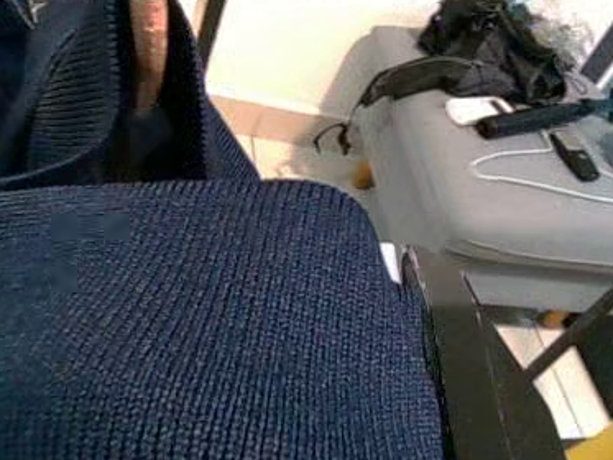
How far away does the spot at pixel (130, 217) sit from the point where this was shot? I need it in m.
0.083
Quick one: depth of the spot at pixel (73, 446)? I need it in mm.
62
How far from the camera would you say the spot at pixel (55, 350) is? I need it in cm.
6.7
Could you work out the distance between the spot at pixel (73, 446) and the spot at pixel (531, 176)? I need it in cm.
99.4
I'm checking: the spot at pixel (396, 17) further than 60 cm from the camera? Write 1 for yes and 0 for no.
1
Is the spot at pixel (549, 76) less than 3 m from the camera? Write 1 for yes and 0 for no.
1
